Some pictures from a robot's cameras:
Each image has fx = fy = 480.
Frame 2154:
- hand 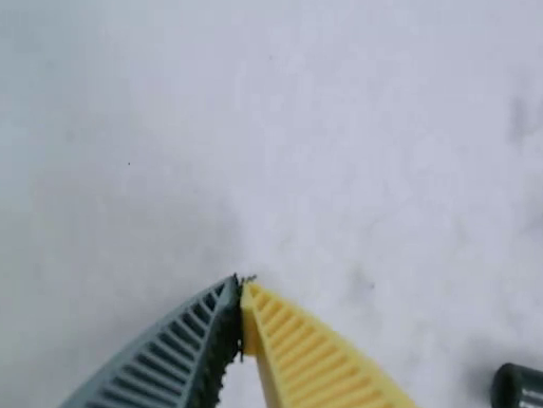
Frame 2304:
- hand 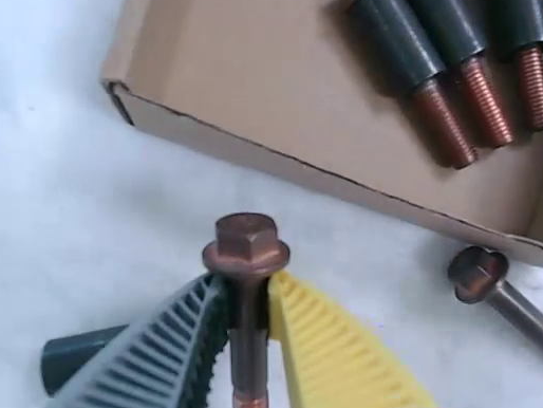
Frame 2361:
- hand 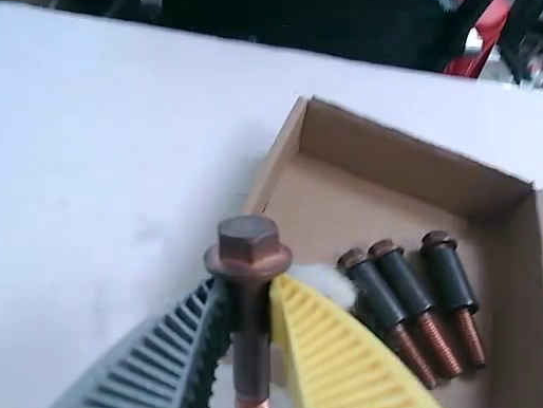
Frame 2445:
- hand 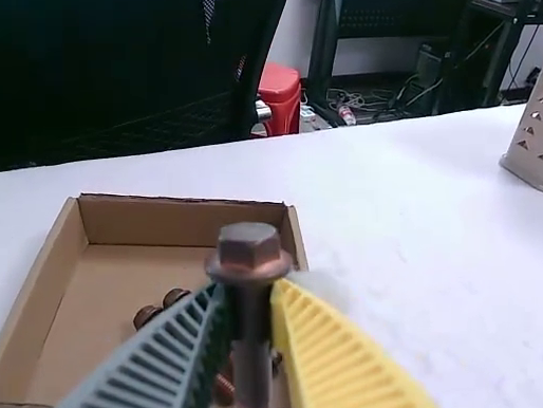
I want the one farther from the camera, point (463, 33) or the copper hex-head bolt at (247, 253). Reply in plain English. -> Point (463, 33) is further away.
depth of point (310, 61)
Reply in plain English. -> Estimated at 93.6 in.
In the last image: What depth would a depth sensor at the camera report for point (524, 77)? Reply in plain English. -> Approximately 100.7 in.
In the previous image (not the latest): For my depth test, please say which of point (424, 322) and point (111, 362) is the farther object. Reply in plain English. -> Point (424, 322) sits farther back.
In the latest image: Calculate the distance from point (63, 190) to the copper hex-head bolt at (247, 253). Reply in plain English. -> Straight line: 13.4 in.
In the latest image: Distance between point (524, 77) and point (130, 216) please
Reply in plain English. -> That's roughly 108.0 in.
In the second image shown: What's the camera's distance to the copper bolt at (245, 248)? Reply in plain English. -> About 4.4 in from the camera.
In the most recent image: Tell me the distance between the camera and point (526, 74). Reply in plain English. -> Estimated at 100.1 in.
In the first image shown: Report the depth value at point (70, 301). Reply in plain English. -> I'd say 6.1 in.
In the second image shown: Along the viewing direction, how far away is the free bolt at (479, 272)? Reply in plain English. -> It's roughly 6.1 in from the lens.
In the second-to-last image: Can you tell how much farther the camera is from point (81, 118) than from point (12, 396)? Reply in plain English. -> It's 4.3 in farther away.
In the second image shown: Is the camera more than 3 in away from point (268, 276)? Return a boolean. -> True
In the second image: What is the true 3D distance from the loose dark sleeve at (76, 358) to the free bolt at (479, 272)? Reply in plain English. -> The distance is about 5.0 in.
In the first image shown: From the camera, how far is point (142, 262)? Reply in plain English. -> Its depth is about 6.3 in.
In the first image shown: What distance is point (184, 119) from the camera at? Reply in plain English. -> Its depth is about 6.7 in.
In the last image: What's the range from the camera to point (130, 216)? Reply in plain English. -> Around 12.8 in.
